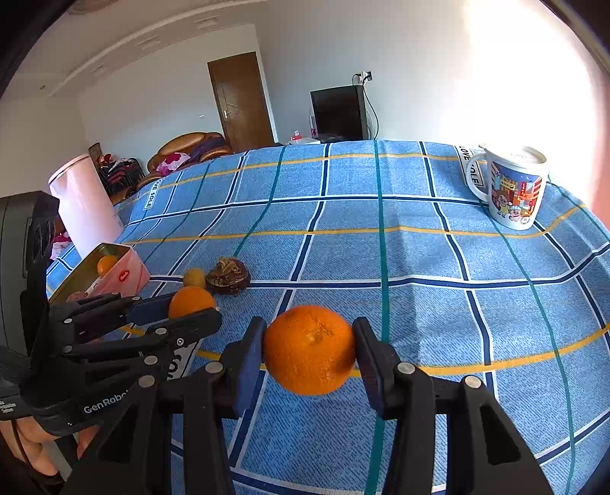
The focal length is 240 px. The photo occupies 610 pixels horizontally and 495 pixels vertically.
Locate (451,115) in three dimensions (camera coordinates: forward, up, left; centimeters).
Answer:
(81.1, 71.2, -70.1)

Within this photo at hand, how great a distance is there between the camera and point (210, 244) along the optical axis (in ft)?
0.92

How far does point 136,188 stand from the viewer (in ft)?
8.88

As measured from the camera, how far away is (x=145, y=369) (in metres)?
0.08

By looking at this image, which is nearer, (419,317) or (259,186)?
(419,317)

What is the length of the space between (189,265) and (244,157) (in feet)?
0.79

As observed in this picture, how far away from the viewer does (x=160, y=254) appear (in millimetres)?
288

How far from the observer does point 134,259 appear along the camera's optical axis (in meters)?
0.23

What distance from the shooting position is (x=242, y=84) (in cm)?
319.3

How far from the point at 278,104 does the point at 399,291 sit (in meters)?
4.06

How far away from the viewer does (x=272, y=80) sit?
2.96 metres

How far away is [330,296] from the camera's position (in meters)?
0.18

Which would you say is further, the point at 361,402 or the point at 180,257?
the point at 180,257

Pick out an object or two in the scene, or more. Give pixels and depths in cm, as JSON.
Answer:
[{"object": "dimpled orange mandarin", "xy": [309, 349], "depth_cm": 9.4}]

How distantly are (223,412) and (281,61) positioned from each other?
141.76 inches

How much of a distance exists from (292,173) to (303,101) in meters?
2.67

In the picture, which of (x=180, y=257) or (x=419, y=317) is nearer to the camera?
(x=419, y=317)

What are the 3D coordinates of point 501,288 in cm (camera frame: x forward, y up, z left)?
(15.5, -2.3, -17.2)
